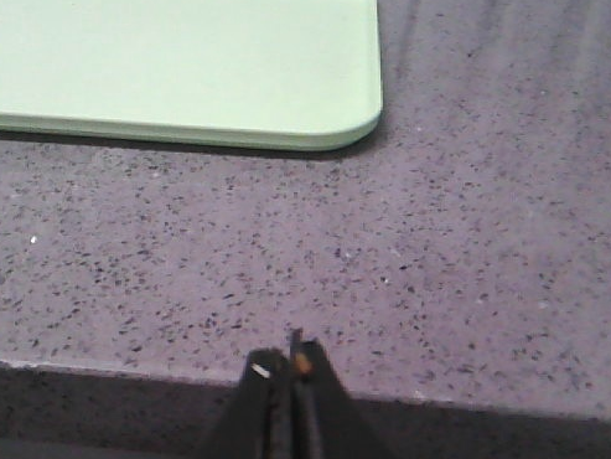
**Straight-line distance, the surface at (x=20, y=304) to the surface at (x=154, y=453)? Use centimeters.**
Best guess: 6.3 cm.

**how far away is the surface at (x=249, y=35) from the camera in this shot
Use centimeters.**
38.7 cm or so.

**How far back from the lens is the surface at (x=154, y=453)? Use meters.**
That's 0.188 m.

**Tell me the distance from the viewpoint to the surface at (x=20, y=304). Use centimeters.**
I'd estimate 19.1 cm.

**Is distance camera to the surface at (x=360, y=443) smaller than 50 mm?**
No.

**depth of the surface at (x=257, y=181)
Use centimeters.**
Around 25.4 cm.

